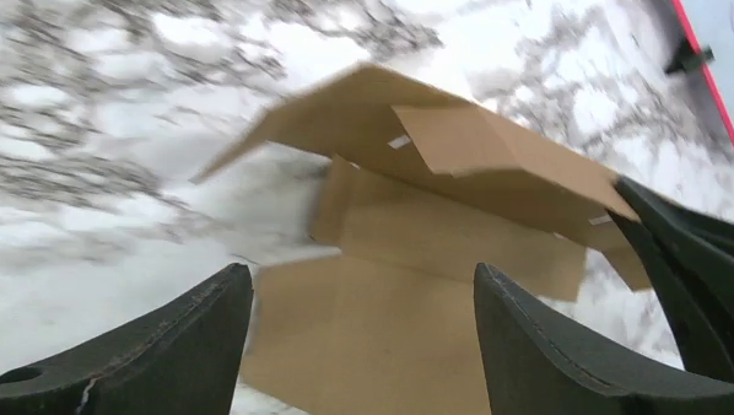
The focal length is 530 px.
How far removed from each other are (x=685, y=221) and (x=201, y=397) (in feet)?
0.781

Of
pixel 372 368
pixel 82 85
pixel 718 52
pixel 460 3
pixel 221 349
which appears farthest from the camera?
pixel 718 52

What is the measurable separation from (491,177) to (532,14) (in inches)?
7.65

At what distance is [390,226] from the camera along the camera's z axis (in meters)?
0.320

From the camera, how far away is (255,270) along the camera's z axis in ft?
0.895

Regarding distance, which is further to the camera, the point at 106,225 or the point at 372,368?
the point at 372,368

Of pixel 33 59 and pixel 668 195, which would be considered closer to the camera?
pixel 33 59

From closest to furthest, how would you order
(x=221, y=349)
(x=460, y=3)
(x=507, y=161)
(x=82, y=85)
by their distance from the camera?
1. (x=221, y=349)
2. (x=507, y=161)
3. (x=82, y=85)
4. (x=460, y=3)

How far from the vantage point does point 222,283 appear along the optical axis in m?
0.127

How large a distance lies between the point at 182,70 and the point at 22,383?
0.214 m

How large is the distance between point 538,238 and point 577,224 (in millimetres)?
62

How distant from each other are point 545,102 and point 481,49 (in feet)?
0.245

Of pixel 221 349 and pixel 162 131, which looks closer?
pixel 221 349

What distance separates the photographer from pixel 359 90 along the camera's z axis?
0.216 metres

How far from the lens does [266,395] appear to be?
0.272 meters

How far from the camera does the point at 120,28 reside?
245 millimetres

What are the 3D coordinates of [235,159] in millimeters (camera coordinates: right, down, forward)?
(-65, -24, 265)

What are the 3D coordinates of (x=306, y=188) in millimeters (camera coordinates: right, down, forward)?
(-33, -10, 291)

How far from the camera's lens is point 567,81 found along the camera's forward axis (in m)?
0.429

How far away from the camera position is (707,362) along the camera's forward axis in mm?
199

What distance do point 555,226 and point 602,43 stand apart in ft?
0.638

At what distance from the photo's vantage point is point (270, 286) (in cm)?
27.6

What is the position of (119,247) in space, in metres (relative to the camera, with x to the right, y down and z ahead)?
(-0.109, 0.018, 0.239)
